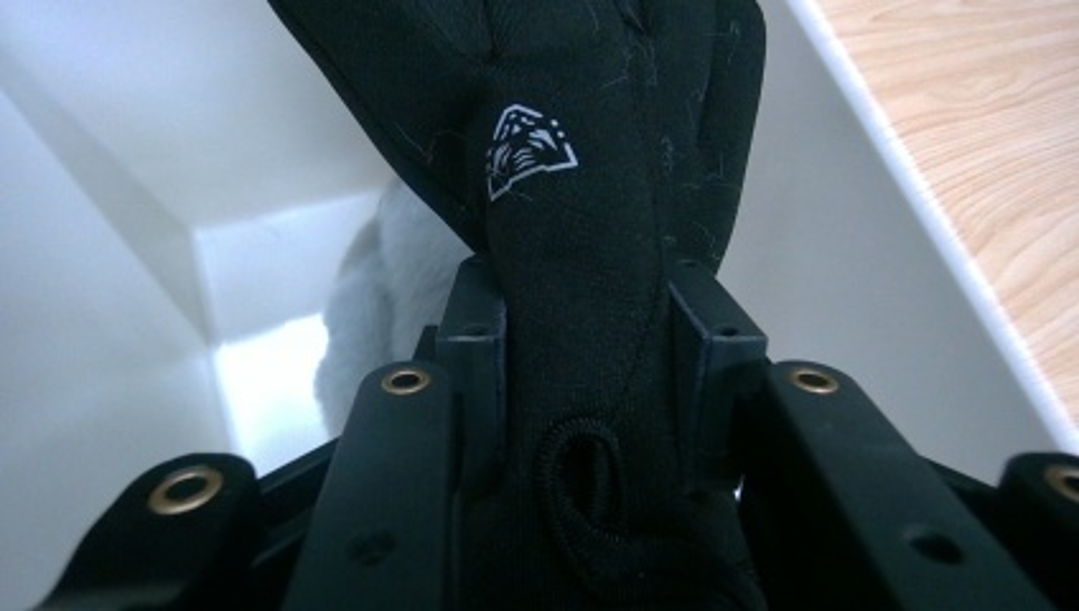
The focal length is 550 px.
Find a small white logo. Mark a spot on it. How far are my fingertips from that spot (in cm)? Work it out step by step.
Where the fingertips would meet: at (589, 315), depth ≈ 11.2 cm
Small white logo: at (530, 148), depth ≈ 9.7 cm
Forward = object depth − fingertip depth = 9.7 − 11.2 = -1.5 cm
Right of the fingertips ≈ -1.1 cm
Down from the fingertips ≈ -2.9 cm
Total distance = √(forward² + right² + down²) = √((-1.5)² + (-1.1)² + (-2.9)²) = 3.4 cm
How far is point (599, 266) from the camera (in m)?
0.092
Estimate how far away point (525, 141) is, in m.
0.097
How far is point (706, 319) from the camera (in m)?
0.085
